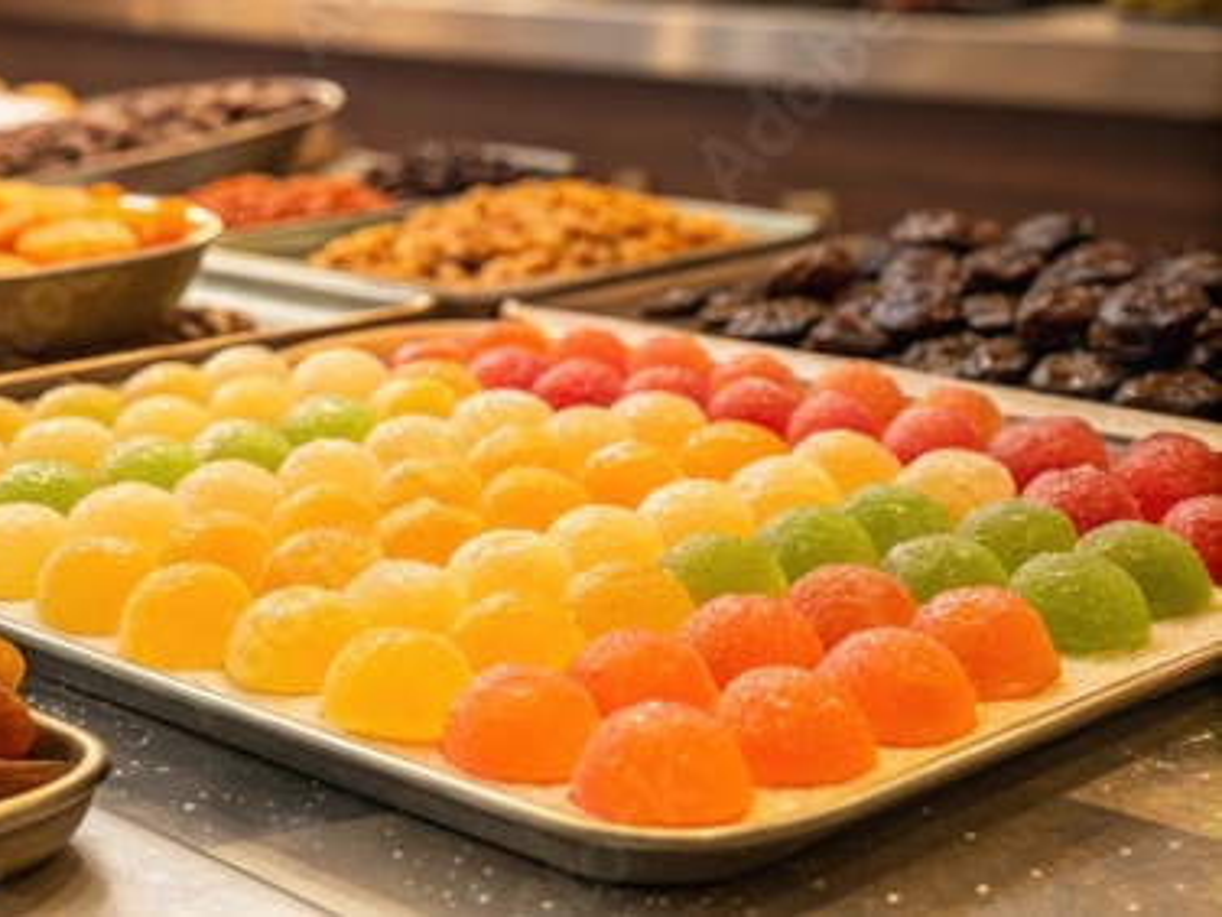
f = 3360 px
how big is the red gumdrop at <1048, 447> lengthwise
0.03m
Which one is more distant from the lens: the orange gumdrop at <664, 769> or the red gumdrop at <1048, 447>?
The red gumdrop
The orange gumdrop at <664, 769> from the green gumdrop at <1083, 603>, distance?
0.16m
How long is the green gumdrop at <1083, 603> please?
0.04m
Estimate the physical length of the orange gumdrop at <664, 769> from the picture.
0.04m
